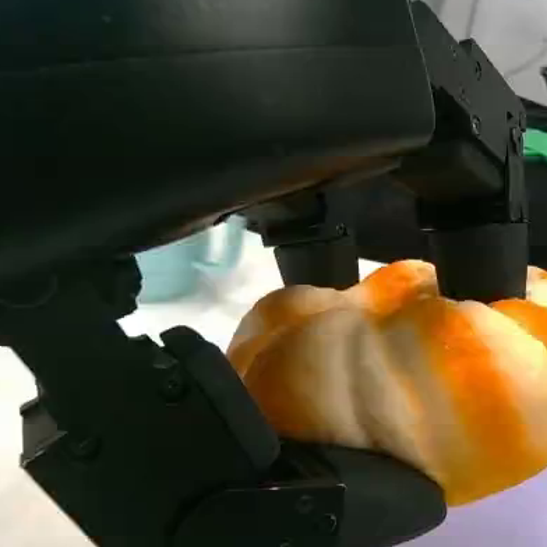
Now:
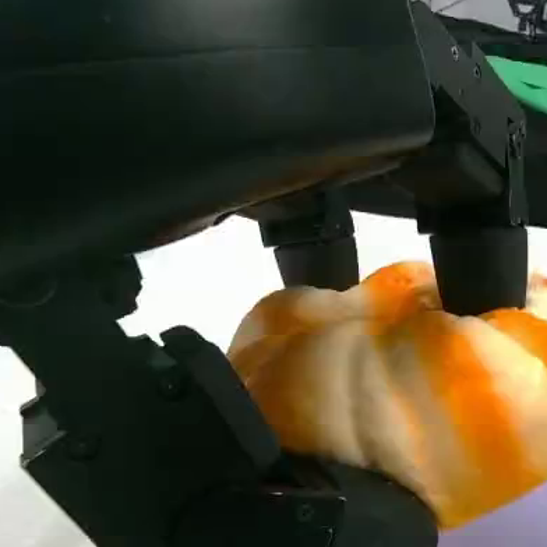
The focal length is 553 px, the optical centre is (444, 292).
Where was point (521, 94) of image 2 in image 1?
out of view
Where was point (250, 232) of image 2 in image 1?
hidden
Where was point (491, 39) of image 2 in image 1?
[529, 114]
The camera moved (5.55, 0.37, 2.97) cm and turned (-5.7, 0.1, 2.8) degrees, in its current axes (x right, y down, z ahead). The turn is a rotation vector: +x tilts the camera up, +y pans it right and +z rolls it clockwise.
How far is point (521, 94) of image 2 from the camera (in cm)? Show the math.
In image 1: out of view, so can't triangulate
Estimated depth ≈ 65.5 cm
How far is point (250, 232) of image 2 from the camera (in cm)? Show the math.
In image 1: hidden, so can't triangulate
Estimated depth ≈ 39.4 cm
